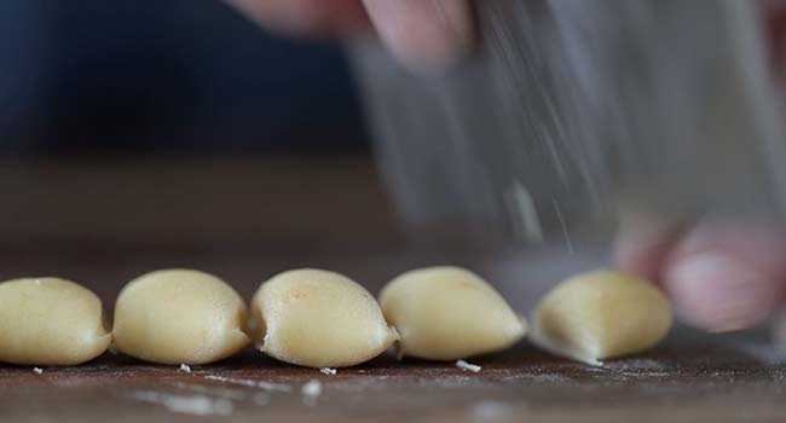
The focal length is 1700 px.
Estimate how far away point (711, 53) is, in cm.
30.7
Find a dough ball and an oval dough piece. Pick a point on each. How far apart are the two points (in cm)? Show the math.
Dough ball: pixel (318, 320), depth ~ 27.9 cm
Oval dough piece: pixel (449, 314), depth ~ 29.0 cm
Difference in the image plane ~ 2.2 cm
Depth difference = 29.0 - 27.9 = 1.1 cm
Total distance = sqrt(difference in the image plane**2 + depth difference**2) = sqrt(2.2**2 + 1.1**2) = 2.5 cm
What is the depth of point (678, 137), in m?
0.331
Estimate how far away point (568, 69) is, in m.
0.325
